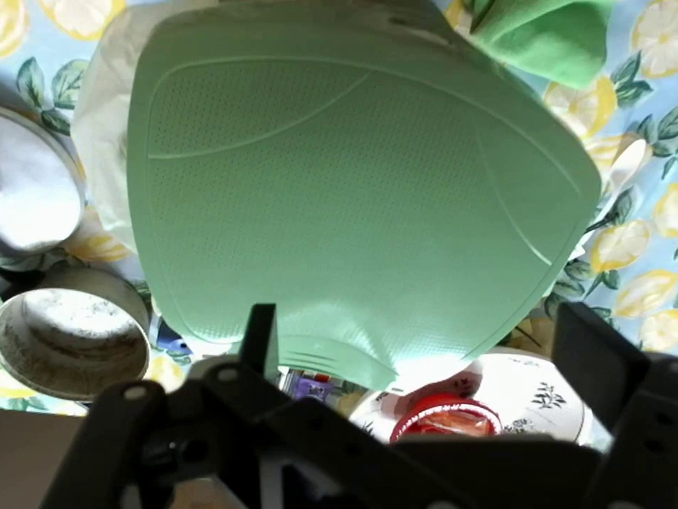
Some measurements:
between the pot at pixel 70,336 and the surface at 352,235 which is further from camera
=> The pot at pixel 70,336, it's more distant.
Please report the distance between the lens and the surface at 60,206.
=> It's about 49.3cm away.
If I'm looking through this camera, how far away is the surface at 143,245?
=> That's 28.8cm.
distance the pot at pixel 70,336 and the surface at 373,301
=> About 45.7cm apart.
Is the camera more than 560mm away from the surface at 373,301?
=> No.
